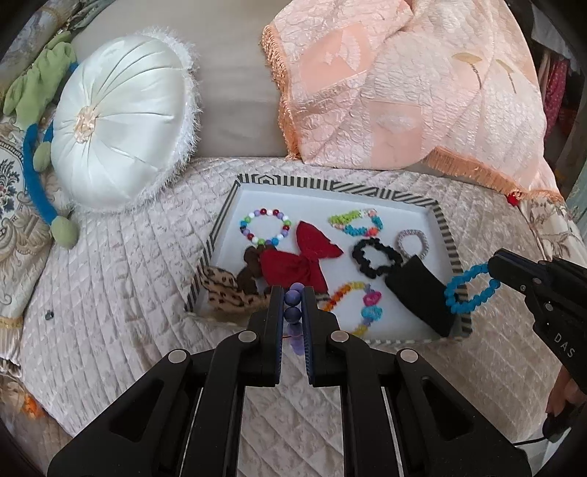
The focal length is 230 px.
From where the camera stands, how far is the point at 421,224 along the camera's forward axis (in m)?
0.329

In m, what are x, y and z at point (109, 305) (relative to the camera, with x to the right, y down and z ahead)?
(-0.257, 0.093, 0.236)

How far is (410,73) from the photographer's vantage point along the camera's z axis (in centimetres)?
28.7

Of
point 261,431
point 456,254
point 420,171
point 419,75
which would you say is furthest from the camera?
point 420,171

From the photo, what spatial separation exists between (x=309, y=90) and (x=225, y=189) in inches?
8.85

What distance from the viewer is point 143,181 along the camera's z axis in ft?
1.040

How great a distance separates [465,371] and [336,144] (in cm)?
43.7

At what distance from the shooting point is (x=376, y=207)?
0.347 metres

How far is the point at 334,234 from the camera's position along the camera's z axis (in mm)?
313

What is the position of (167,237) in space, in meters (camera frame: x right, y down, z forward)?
(-0.190, -0.005, 0.313)

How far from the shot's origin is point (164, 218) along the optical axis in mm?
337

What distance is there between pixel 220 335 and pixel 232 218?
17.2cm

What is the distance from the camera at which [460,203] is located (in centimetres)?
37.3

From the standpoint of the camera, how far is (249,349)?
0.243ft

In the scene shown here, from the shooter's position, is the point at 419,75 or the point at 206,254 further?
the point at 419,75

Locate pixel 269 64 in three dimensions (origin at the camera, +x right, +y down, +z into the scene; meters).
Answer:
(-0.039, -0.321, 0.320)

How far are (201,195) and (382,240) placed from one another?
304 millimetres

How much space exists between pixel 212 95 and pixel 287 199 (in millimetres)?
273

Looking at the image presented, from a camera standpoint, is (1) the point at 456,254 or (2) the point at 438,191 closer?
(1) the point at 456,254

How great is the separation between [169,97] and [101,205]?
23.7cm

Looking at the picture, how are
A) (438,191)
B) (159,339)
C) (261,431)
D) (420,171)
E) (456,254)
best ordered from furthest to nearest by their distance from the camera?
1. (420,171)
2. (438,191)
3. (456,254)
4. (159,339)
5. (261,431)

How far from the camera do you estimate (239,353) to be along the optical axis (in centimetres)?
7.0

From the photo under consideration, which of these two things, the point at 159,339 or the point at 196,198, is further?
the point at 196,198
